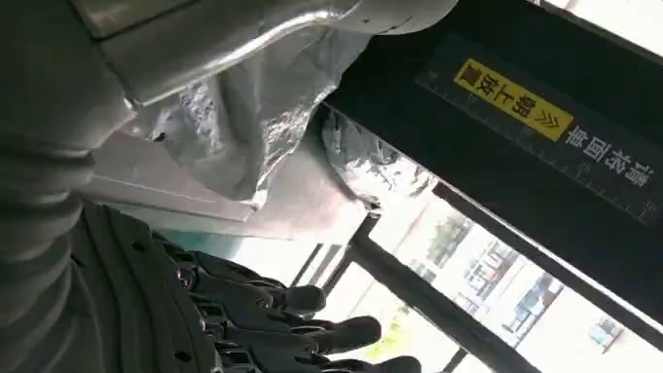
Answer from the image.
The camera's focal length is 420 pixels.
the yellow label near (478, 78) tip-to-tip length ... 0.091 m
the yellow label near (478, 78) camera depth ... 0.327 m
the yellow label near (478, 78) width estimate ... 0.023 m
